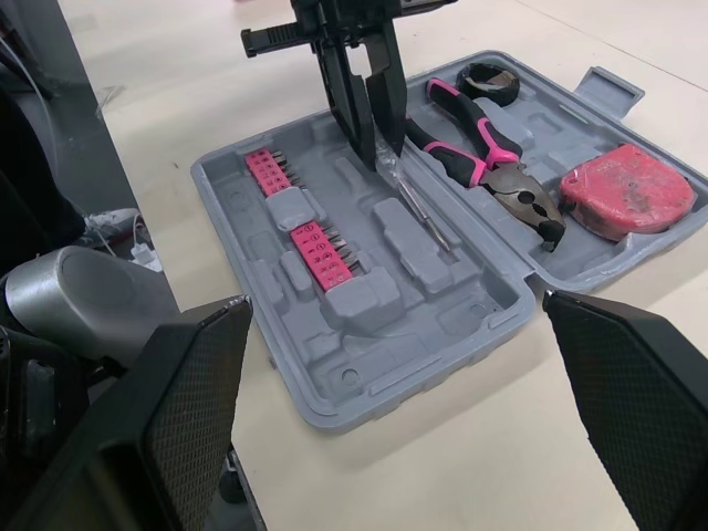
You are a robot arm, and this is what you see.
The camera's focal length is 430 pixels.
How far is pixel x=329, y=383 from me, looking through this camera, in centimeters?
Its depth is about 19.8 cm.

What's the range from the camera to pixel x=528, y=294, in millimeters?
Around 202 mm.

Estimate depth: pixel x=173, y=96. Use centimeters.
It's roughly 37.2 cm from the lens.

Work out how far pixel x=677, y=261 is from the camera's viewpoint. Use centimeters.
Approximately 22.8 cm.

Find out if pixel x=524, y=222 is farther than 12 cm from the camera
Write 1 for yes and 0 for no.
1

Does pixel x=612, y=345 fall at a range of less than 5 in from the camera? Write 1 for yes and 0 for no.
1

